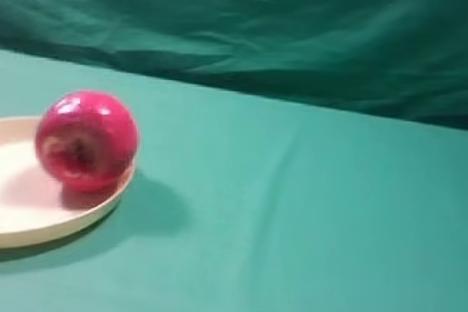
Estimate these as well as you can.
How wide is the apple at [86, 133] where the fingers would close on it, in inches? 2.8
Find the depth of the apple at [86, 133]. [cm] 50.9
